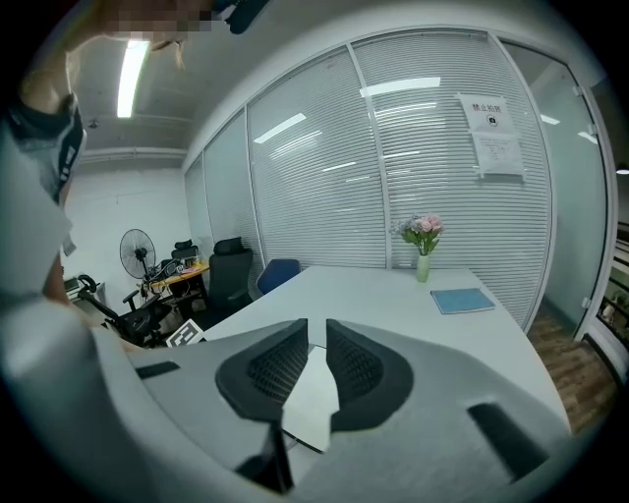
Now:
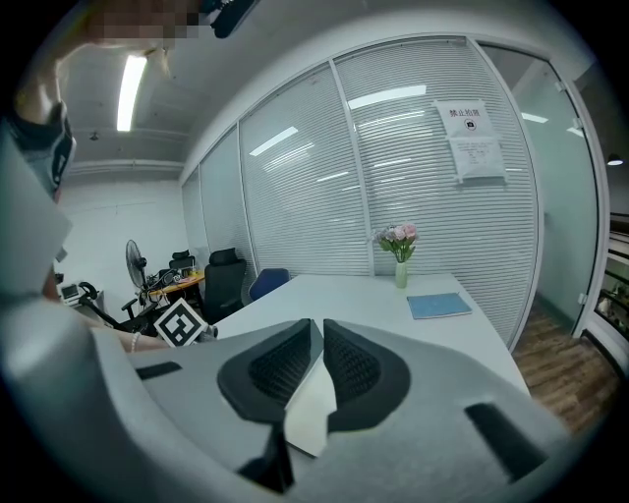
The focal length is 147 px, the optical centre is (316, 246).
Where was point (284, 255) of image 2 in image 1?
[294, 245]
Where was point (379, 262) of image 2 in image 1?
[397, 255]
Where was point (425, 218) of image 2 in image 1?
[444, 211]
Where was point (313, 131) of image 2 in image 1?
[324, 117]
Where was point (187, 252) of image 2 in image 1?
[190, 242]
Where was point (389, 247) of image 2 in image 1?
[413, 238]
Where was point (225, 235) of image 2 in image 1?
[230, 224]
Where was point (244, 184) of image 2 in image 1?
[251, 170]
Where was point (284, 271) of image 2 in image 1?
[295, 262]
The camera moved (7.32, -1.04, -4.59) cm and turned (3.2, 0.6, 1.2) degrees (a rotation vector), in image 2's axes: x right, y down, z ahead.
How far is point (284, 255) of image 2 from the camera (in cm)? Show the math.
In image 1: (294, 245)
Lens distortion: small
With the camera's turn undone = (294, 245) rotated by (-3.2, -0.6, -1.2) degrees = (292, 254)
Parallax in x = 292 − 284 = 8 px, too small to triangulate
Estimated depth ≈ 120.2 cm
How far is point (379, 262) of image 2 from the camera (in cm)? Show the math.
In image 1: (397, 255)
Lens distortion: small
With the camera's turn undone = (397, 255) rotated by (-3.2, -0.6, -1.2) degrees = (396, 262)
Parallax in x = 396 − 379 = 17 px
Pixels from centre = 396 − 316 = 80 px
Depth = (focal length × move right − pixels from centre × move ahead) / parallax = (147 × 7.32 − 80 × (-4.59)) / 17 = (1076.04 − (-367.2)) / 17 = 1443.24 / 17 = 84.9 cm
